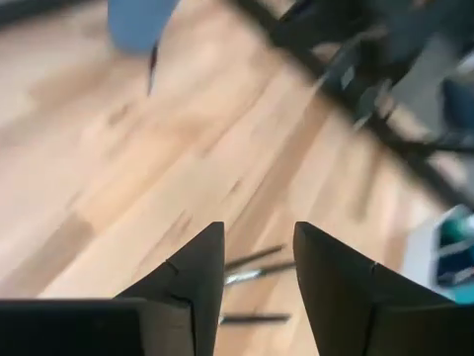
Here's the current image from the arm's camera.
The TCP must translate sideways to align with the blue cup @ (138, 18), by 12 cm left.
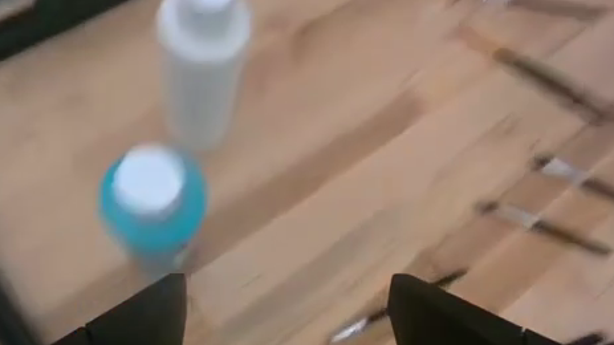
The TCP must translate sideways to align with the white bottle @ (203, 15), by 4 cm left.
